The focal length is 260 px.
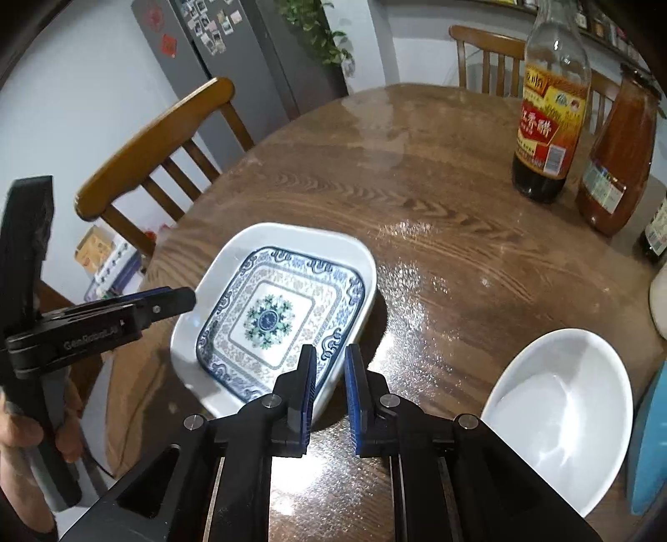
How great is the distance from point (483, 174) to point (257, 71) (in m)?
1.063

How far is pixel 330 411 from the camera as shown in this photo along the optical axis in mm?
155

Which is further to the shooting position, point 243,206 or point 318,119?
point 318,119

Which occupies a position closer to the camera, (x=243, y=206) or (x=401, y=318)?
(x=401, y=318)

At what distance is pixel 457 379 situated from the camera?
14.4cm

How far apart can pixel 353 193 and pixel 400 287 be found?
0.123m

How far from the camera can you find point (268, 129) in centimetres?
107.0

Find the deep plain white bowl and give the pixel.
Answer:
(559,413)

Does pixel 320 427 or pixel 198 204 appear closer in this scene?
pixel 320 427

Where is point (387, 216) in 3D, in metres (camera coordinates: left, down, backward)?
(-0.053, -0.064, -0.229)

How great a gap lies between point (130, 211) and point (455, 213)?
171.2cm

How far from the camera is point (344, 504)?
0.119 metres

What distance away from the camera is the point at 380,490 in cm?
11.9

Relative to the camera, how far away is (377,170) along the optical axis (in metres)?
0.270

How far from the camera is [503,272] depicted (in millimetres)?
171

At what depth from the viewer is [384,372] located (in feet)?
0.526

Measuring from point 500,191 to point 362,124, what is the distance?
9.33 inches

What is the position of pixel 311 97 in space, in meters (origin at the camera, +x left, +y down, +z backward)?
(0.095, -0.905, -0.996)
